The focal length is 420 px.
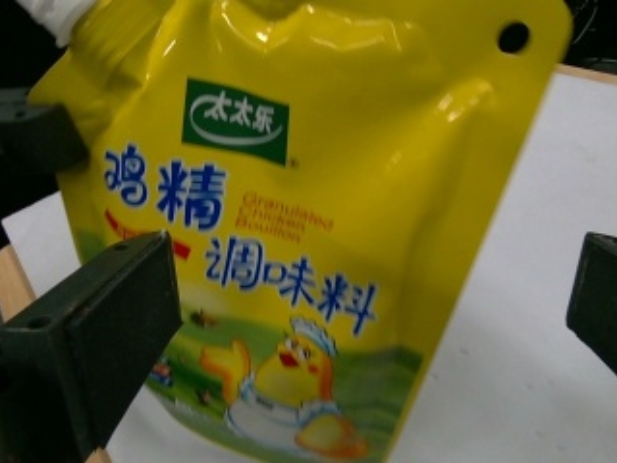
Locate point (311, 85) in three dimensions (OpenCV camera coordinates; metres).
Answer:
(0.001, -0.040, 0.114)

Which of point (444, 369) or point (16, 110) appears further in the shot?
point (444, 369)

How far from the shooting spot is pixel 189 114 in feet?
0.428

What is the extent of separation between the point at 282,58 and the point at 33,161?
3.46 inches

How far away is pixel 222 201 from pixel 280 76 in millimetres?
43

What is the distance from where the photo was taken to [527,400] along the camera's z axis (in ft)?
0.653

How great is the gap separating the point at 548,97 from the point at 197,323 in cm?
38.7

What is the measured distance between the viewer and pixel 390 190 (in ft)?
0.374

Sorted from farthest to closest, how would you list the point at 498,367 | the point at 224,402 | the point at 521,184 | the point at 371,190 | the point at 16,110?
the point at 521,184, the point at 498,367, the point at 224,402, the point at 16,110, the point at 371,190

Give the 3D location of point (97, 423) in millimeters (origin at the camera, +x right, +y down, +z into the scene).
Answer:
(-32, 29, 65)

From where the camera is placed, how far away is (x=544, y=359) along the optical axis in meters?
0.211

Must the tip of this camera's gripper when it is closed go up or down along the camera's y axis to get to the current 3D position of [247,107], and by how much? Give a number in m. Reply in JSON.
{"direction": "up", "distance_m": 0.043}

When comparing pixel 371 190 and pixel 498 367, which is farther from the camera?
pixel 498 367

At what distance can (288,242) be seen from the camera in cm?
13.2

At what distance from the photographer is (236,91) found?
0.124 meters

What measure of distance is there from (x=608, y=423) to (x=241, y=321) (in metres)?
0.176

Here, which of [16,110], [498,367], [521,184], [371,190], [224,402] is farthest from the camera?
[521,184]

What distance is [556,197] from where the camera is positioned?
28.9 cm

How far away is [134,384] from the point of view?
7.5cm

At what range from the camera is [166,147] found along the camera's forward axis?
0.446 feet

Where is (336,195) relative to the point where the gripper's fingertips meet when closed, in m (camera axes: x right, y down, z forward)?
(-0.008, -0.017, 0.011)

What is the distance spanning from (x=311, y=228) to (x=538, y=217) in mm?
221

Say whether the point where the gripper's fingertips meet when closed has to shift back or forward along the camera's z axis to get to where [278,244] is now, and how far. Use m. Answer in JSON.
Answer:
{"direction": "forward", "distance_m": 0.022}

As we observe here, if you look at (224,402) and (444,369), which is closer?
(224,402)

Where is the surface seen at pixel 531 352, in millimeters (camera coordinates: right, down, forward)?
(119, 64, 216)

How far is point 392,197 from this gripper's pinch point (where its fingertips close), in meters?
0.017

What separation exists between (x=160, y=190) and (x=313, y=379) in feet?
0.269
